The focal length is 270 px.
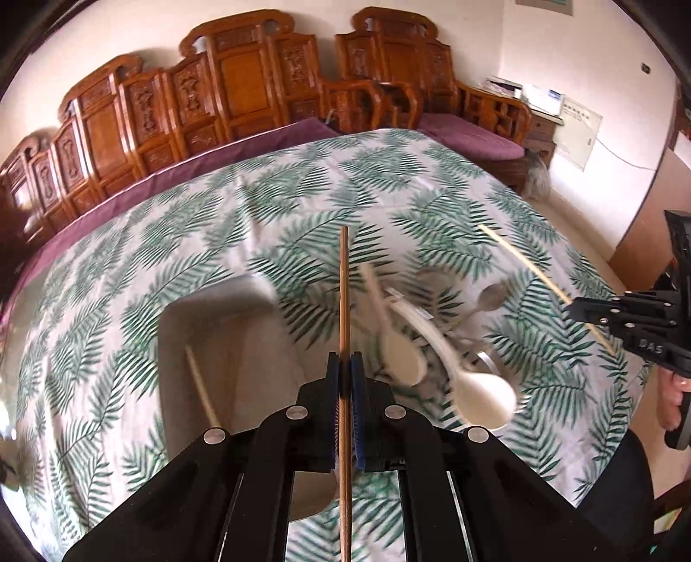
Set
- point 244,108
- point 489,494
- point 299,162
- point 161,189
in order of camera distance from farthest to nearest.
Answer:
point 244,108 → point 161,189 → point 299,162 → point 489,494

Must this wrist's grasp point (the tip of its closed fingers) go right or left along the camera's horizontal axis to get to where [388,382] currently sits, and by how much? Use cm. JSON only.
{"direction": "right", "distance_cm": 3.9}

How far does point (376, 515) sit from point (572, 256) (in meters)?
0.464

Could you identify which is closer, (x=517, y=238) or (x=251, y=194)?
(x=517, y=238)

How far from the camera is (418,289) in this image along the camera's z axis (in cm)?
29.0

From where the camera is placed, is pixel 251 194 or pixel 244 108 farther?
pixel 244 108

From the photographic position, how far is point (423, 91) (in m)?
1.089

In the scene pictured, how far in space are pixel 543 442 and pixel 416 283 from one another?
0.741 ft

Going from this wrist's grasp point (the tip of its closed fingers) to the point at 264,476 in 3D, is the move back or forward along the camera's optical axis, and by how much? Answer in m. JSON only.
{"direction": "back", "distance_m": 0.078}

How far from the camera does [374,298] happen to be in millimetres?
280

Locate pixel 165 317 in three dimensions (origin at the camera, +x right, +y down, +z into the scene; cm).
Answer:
(-17.2, 2.3, 21.2)

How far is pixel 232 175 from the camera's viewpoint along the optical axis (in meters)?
0.488

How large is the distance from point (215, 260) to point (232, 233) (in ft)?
0.187

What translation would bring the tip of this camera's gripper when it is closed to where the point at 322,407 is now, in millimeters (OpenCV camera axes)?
(-7, 3, -46)

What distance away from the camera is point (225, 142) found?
3.150 ft

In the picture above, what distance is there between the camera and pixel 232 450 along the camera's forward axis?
6.4 centimetres

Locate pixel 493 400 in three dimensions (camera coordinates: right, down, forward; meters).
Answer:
(0.132, 0.094, 0.197)

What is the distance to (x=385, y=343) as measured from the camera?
0.815ft

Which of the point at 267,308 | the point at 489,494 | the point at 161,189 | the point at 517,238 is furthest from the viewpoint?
the point at 161,189

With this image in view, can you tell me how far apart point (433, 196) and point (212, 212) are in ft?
1.241

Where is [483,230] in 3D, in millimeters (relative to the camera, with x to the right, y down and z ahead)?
(209, -96, 355)

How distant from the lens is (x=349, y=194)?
1.352 ft

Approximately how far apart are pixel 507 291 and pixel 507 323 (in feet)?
0.159

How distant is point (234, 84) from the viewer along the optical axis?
2.656ft

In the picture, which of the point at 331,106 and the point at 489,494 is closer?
the point at 489,494

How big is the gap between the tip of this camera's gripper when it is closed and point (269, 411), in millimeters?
124

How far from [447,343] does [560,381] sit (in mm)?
152
